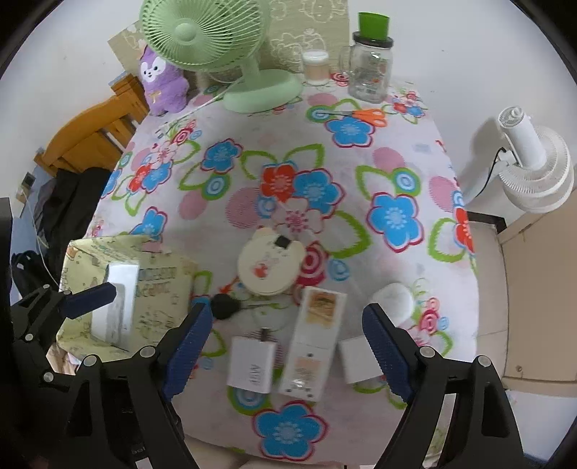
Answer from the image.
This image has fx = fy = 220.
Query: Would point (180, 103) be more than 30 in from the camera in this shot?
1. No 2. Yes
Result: 1
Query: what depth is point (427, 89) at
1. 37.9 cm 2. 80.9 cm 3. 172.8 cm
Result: 1
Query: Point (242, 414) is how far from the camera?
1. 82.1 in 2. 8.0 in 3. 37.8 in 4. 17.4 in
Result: 2
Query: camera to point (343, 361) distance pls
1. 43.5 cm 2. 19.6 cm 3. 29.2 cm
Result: 2
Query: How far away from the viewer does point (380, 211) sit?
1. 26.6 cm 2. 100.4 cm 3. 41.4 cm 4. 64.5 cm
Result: 1
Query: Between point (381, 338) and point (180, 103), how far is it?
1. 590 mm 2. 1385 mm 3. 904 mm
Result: 1
